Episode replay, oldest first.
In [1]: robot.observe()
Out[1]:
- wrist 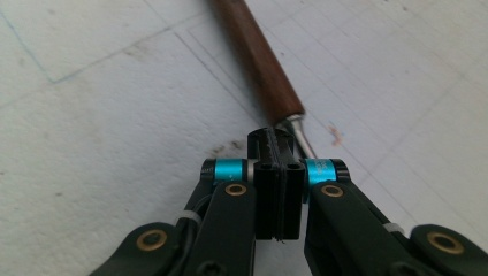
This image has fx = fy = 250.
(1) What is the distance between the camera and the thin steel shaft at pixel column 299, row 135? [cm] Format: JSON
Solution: {"estimate_cm": 10.6}
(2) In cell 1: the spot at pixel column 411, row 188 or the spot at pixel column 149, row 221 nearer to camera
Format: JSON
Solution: {"estimate": "spot at pixel column 149, row 221"}
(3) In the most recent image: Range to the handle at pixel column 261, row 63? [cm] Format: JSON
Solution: {"estimate_cm": 10.6}
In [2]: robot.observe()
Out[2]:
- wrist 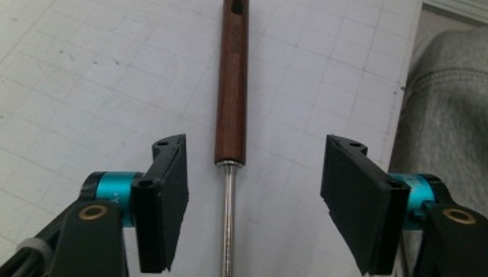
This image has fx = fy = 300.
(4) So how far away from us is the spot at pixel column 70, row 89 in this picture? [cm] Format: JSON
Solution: {"estimate_cm": 18.0}
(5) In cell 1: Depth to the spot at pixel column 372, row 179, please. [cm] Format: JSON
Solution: {"estimate_cm": 11.6}
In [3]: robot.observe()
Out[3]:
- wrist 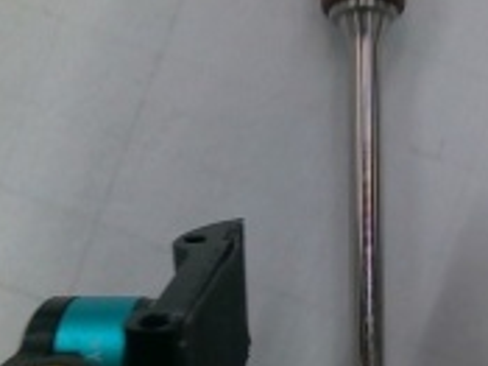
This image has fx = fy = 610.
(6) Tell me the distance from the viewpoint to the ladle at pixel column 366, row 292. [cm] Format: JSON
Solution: {"estimate_cm": 12.2}
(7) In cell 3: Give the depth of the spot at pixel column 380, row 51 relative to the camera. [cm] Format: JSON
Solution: {"estimate_cm": 13.0}
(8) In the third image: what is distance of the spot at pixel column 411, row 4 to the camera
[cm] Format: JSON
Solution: {"estimate_cm": 13.2}
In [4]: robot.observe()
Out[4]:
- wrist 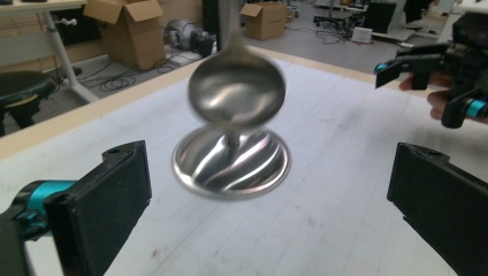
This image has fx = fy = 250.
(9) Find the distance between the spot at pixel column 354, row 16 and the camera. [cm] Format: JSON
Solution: {"estimate_cm": 315.5}
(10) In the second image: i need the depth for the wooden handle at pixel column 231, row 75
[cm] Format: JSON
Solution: {"estimate_cm": 17.5}
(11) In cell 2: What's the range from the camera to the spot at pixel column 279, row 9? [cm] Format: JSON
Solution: {"estimate_cm": 21.8}
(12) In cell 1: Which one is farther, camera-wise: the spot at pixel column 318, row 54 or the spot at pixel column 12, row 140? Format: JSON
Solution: {"estimate": "spot at pixel column 318, row 54"}
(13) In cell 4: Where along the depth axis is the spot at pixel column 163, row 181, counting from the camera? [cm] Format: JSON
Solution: {"estimate_cm": 28.0}
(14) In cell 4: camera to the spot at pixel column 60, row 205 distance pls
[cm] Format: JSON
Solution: {"estimate_cm": 5.2}
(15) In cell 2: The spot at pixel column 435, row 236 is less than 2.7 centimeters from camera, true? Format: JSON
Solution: {"estimate": false}
